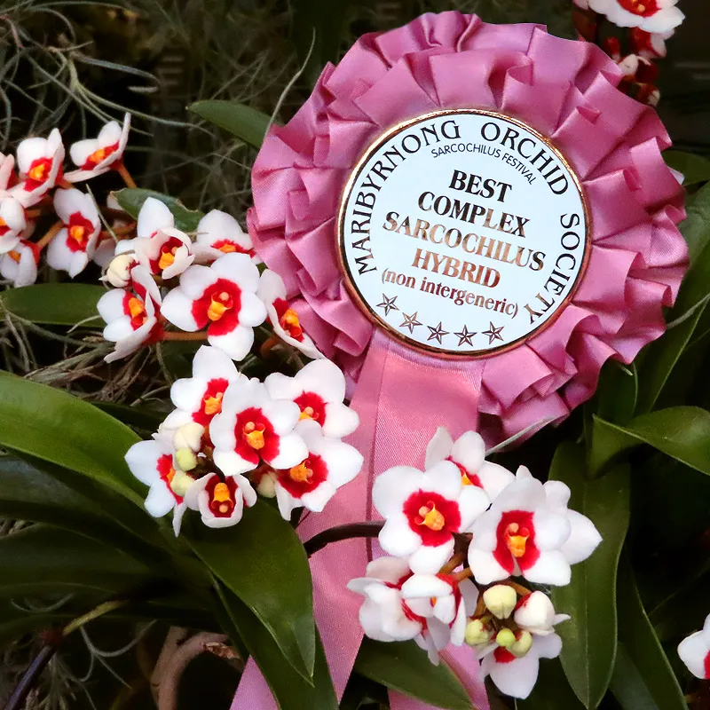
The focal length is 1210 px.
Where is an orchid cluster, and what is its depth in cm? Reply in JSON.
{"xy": [472, 559], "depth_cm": 25.0}
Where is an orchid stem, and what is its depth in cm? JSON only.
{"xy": [343, 534], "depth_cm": 28.7}
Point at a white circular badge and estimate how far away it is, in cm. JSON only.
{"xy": [462, 232], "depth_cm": 32.2}
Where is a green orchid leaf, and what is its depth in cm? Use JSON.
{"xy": [264, 576], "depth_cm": 27.4}
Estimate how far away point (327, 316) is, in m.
0.322
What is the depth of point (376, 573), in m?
0.260
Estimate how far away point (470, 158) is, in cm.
32.2
